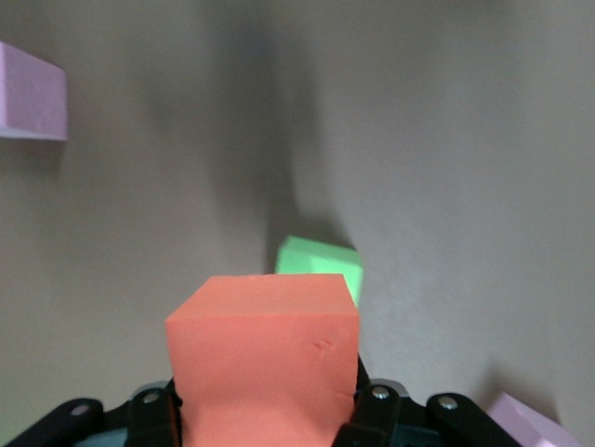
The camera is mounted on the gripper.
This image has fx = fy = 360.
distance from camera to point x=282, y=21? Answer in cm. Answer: About 29.4 cm.
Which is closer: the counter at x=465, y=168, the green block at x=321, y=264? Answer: The green block.
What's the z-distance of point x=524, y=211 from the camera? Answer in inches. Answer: About 11.6 in.
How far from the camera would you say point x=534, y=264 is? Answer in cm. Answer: About 29.9 cm.
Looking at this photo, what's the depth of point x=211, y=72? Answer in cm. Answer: About 30.2 cm.
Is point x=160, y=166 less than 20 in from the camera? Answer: Yep.
